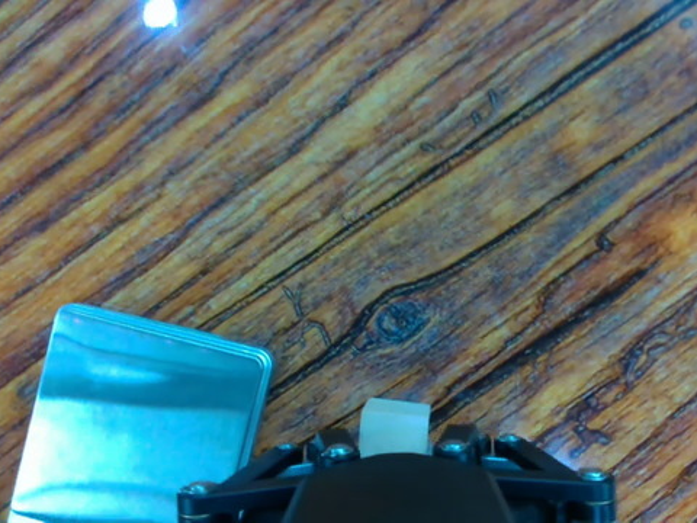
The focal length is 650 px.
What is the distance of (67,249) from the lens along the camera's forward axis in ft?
1.09

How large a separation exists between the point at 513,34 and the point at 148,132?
7.10 inches

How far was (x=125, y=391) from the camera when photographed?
31.4 cm

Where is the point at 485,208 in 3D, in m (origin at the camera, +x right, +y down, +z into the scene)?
(0.064, -0.025, 0.303)

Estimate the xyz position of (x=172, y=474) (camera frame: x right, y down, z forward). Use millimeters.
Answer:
(-81, 98, 309)

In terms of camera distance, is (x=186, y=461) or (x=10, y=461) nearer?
(x=186, y=461)

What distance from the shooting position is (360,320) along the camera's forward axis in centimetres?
31.0

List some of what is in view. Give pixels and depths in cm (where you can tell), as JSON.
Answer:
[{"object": "block", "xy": [395, 430]}, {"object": "scale", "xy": [134, 414], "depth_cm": 31.3}]

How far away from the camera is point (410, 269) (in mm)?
307

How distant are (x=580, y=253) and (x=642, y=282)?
3.1 cm

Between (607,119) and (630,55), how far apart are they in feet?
0.10

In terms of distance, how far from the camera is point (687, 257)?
0.945 feet

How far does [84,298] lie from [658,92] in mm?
288

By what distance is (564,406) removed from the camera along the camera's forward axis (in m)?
0.29

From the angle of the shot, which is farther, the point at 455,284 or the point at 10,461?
the point at 10,461

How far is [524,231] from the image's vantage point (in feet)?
0.98

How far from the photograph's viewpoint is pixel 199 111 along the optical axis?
32.6cm
